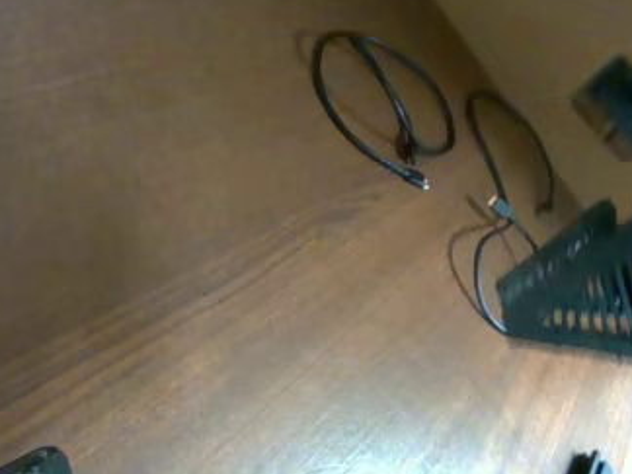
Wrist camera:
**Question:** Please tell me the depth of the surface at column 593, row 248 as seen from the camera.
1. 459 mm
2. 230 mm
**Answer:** 2. 230 mm

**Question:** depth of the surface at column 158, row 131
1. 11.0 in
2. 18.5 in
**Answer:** 2. 18.5 in

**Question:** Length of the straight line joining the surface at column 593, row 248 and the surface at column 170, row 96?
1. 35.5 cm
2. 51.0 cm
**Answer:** 1. 35.5 cm

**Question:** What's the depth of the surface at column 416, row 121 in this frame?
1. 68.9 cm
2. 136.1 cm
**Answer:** 1. 68.9 cm

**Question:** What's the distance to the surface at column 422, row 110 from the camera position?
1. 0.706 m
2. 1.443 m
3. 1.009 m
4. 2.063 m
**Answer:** 1. 0.706 m

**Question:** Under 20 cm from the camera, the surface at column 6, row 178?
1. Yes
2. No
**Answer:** 2. No

